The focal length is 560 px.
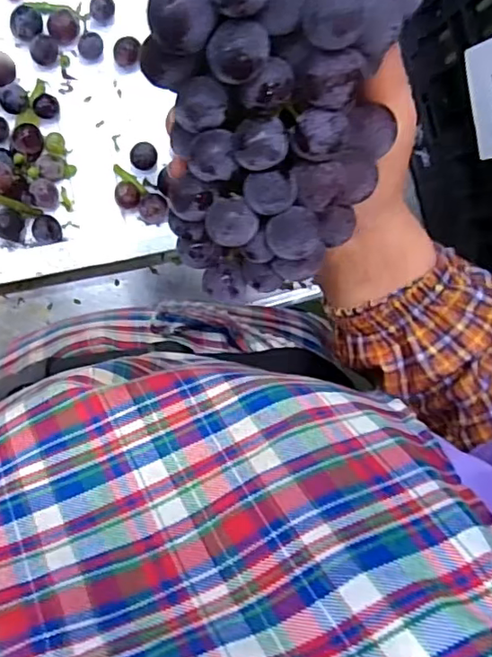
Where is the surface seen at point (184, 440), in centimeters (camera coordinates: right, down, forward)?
(-2.7, 4.6, 22.9)

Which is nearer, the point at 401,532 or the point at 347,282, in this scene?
the point at 401,532

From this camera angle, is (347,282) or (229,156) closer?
(229,156)

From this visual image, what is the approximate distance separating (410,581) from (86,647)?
101mm

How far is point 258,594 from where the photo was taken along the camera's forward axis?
191mm

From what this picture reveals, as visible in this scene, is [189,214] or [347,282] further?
[347,282]

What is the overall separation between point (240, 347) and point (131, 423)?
16.5 centimetres

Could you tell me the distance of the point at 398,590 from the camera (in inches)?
7.14

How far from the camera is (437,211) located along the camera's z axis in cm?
51.7

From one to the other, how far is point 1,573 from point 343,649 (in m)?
0.114

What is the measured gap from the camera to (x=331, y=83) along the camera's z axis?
21.0 centimetres

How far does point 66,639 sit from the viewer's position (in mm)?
171

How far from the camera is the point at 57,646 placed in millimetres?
169

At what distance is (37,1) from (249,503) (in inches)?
17.09

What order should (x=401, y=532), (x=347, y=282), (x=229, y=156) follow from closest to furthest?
(x=401, y=532)
(x=229, y=156)
(x=347, y=282)

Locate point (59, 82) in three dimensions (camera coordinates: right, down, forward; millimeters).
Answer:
(-156, -205, 432)

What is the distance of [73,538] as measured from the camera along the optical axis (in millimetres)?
202

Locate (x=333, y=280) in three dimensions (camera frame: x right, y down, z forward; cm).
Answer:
(4.6, -2.8, 33.0)

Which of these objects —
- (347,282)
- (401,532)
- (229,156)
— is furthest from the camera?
(347,282)

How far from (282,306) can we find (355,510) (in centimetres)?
31.0

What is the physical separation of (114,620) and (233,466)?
0.068 metres

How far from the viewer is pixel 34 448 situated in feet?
0.726

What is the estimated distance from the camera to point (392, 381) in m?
0.336
